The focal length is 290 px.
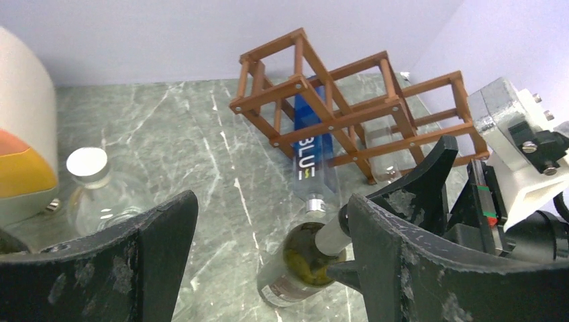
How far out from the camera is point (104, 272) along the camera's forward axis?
0.234 feet

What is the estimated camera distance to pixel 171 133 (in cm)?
58.1

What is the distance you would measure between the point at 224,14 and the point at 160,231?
57.3cm

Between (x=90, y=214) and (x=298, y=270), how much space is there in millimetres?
234

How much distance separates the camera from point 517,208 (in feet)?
0.537

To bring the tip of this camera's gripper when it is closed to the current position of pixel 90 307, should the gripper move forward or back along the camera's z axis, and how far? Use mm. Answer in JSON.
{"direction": "back", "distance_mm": 82}

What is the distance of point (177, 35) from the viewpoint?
1.893 feet

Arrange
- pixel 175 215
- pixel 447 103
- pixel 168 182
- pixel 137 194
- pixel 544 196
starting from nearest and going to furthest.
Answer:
pixel 175 215, pixel 544 196, pixel 137 194, pixel 168 182, pixel 447 103

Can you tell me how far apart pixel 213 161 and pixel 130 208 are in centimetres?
23.4

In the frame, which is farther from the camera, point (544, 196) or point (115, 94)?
point (115, 94)

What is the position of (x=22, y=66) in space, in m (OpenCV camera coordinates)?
(-0.330, -0.122, 0.362)

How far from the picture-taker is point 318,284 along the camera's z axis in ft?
1.006

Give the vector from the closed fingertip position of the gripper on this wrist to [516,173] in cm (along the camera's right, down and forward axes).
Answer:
(13.9, -1.1, 1.4)

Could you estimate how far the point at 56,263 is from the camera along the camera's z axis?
0.057 meters

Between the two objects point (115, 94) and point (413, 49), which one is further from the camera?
point (413, 49)

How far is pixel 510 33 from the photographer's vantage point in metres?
0.666

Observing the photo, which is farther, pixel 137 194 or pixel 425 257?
pixel 137 194

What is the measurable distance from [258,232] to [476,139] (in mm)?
421

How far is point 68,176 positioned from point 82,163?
28.4cm

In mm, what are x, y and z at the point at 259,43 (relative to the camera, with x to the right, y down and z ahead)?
(-56, -271, 658)

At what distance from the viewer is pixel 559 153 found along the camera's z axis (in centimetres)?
14.3

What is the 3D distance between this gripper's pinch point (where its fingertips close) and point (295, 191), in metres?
0.350

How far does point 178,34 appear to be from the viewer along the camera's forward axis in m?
0.575

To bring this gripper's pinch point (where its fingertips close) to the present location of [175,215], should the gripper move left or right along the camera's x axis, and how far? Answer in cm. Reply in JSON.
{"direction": "left", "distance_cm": 3.8}

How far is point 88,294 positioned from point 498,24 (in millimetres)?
913

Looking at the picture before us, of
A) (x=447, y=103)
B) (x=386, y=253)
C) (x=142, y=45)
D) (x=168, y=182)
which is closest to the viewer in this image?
(x=386, y=253)

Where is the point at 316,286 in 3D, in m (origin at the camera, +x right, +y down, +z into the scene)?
(0.035, 0.131, 0.308)
